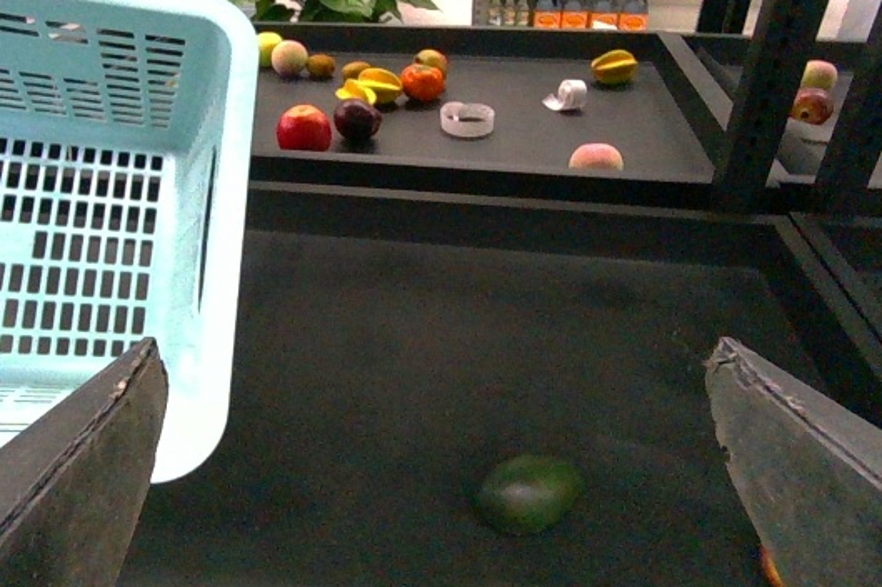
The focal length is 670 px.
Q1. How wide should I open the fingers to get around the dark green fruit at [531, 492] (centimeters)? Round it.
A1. 8

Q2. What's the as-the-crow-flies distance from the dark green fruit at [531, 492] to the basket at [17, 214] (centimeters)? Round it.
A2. 47

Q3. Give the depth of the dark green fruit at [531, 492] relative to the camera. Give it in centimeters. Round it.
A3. 53

